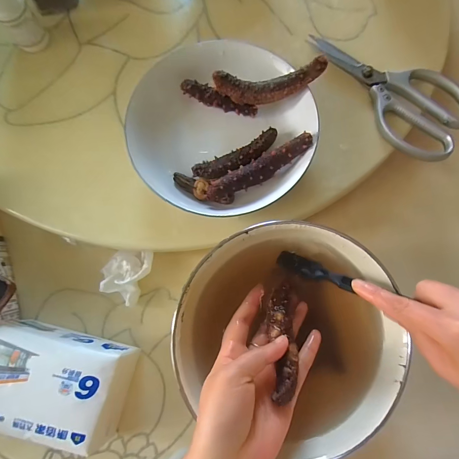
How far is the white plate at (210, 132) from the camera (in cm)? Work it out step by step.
Edge pixels: (124, 129), (319, 129)
Real size ~ 19.9 cm
Size in pixels = 319 - 124 = 195 px
Focal length ~ 290 px
Distance = focal length * real size / size in pixels = 290 * 19.9 / 195 = 29.6 cm
